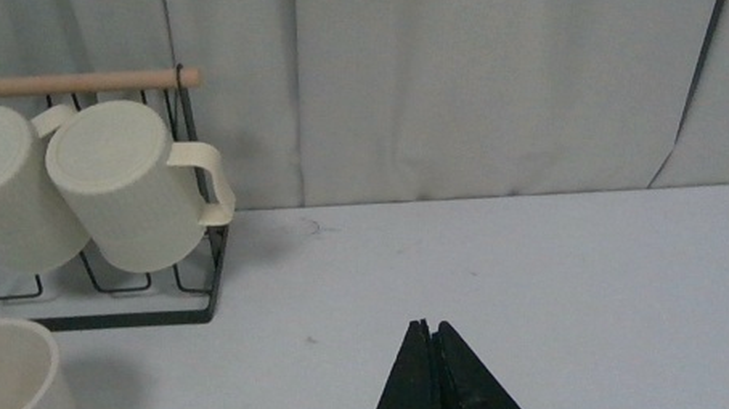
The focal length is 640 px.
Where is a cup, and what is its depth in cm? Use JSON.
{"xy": [121, 174], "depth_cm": 37.5}
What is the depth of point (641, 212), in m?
0.582
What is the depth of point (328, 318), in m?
0.479
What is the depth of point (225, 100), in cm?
51.5
